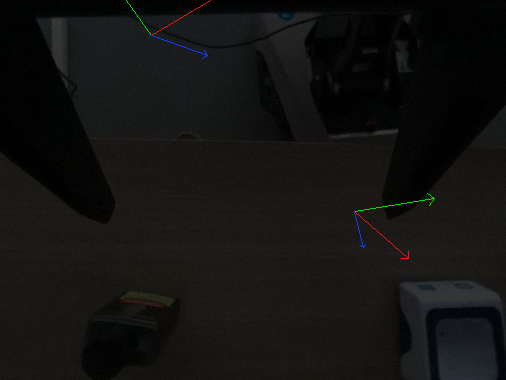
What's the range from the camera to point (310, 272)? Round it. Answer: Roughly 16 inches
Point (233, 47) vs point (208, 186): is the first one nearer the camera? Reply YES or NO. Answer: NO
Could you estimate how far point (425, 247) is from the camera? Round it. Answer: Roughly 16 inches
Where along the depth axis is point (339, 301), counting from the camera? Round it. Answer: Roughly 16 inches
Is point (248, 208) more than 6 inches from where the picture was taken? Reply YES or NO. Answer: YES
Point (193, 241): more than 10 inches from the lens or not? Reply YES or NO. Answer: YES
